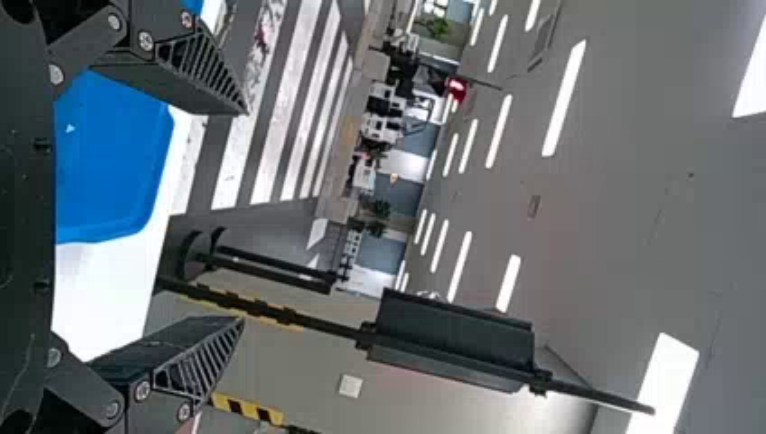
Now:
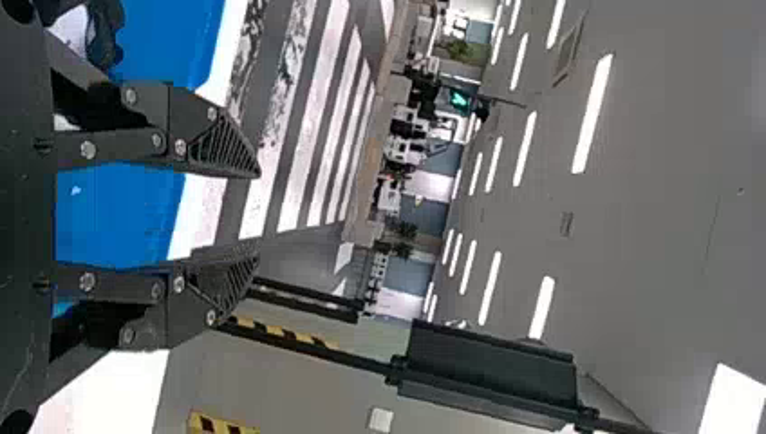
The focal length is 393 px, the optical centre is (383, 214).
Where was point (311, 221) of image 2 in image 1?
[285, 195]
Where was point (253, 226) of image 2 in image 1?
[227, 197]
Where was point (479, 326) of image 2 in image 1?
[448, 302]
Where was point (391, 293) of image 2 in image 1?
[363, 271]
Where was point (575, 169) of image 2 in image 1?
[545, 152]
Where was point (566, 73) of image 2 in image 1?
[542, 57]
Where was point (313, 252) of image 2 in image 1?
[287, 226]
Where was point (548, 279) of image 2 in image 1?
[514, 258]
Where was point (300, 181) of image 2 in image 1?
[275, 153]
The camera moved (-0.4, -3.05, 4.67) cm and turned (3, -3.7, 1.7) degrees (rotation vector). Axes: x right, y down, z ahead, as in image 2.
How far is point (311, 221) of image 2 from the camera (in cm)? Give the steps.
In image 1: (285, 195)
Lens distortion: small
With the camera's turn undone = (285, 195) rotated by (-3, 3.7, -1.7) degrees = (311, 218)
Shift in y = 218 - 221 = -3 px, too small to triangulate
Estimated depth ≈ 422.1 cm
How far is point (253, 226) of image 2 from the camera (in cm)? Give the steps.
In image 1: (227, 197)
Lens distortion: small
With the camera's turn undone = (227, 197) rotated by (-3, 3.7, -1.7) degrees = (256, 222)
Shift in y = 222 - 226 = -4 px, too small to triangulate
Estimated depth ≈ 268.5 cm
